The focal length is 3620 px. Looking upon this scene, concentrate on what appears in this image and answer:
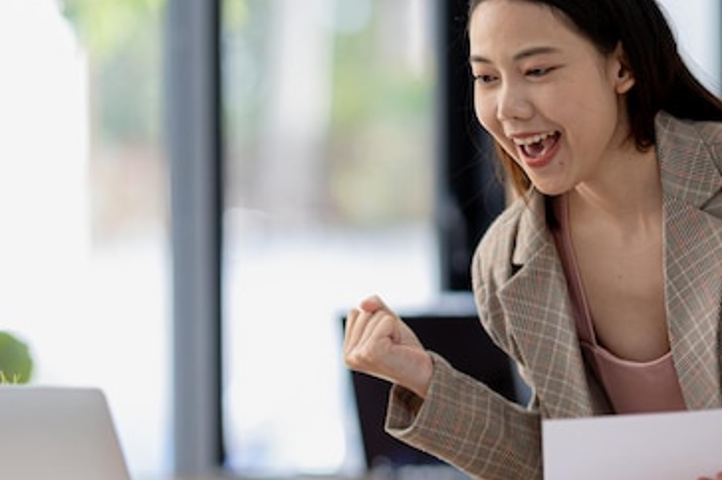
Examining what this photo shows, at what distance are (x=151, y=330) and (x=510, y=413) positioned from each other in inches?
175

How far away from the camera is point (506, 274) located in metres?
3.88

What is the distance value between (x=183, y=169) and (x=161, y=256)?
20cm

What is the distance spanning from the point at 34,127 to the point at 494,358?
1.39 m

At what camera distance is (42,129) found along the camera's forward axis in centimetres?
783

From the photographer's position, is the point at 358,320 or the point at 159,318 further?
the point at 159,318

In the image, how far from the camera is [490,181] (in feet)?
28.5

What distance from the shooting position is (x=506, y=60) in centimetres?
366

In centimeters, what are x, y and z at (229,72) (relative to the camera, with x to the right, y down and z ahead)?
(-30, -38, 829)

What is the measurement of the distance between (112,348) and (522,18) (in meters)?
4.41

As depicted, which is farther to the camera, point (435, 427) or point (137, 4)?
point (137, 4)

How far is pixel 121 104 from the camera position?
8.05m

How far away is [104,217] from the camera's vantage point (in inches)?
315

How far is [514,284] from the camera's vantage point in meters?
3.82

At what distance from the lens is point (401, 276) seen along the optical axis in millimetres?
8739

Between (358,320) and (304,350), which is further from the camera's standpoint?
(304,350)

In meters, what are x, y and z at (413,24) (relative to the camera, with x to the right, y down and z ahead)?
(0.13, -0.52, 8.78)

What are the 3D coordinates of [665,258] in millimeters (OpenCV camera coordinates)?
(307, 19, 3660)

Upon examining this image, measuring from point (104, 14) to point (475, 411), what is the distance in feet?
14.4

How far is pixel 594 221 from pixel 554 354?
0.62 feet

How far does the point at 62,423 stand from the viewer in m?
2.99
